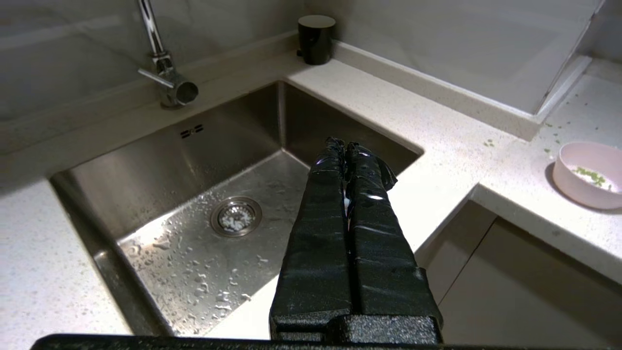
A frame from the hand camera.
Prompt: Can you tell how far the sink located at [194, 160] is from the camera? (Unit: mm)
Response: 697 mm from the camera.

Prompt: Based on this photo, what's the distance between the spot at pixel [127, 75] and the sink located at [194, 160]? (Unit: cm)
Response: Looks like 20.7 cm.

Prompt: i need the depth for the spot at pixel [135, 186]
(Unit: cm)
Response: The depth is 63.0 cm.

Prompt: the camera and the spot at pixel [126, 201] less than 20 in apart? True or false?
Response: false

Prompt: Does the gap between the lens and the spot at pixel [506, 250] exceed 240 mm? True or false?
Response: true

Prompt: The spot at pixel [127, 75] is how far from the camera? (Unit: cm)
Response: About 61.7 cm.

